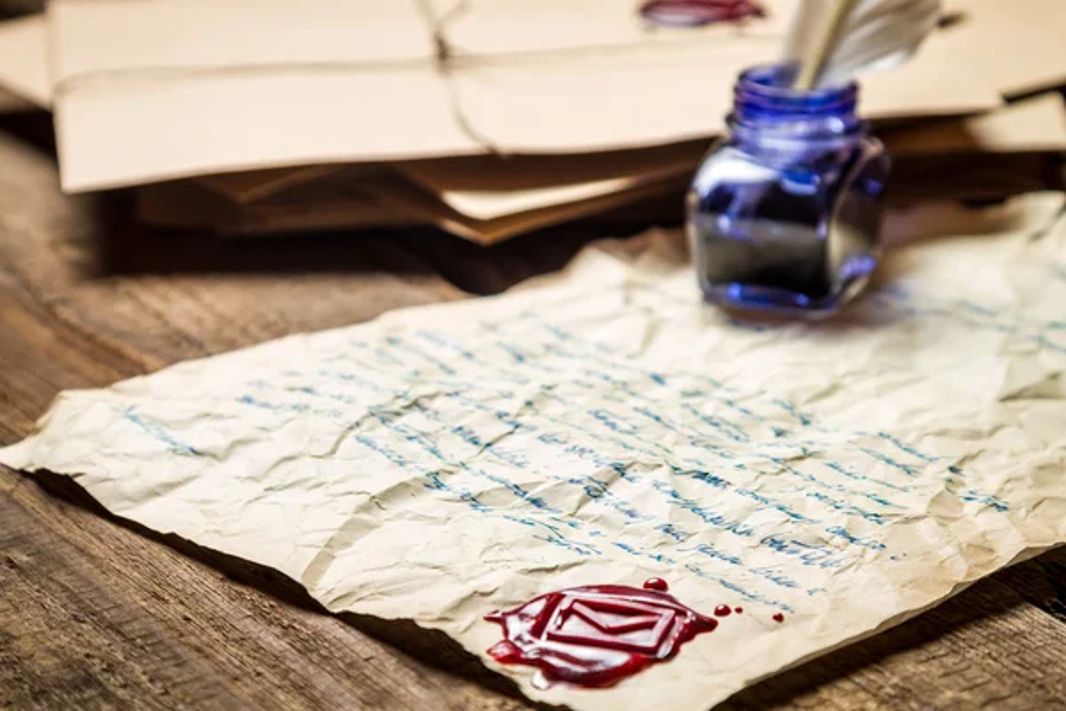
[request] How far away does the glass inkwell sit from the point where this was shot in mm?
[reply] 462
[request] Need depth of the red wax seal at pixel (597, 631) from the camera. In mm, please.
[reply] 364
[request] The surface at (853, 263) or the surface at (558, 537), farther from camera?
[reply] surface at (853, 263)
[request] Does the surface at (75, 407) lie beyond 1000 millimeters of the camera? (Y/N)
[reply] N.
[request] i need the depth for the surface at (930, 260)
In mm, please.
[reply] 501
[request] Give the 3D distance separating the surface at (853, 263) and the glass inkwell at pixel (787, 199). In mm, please.
[reply] 28
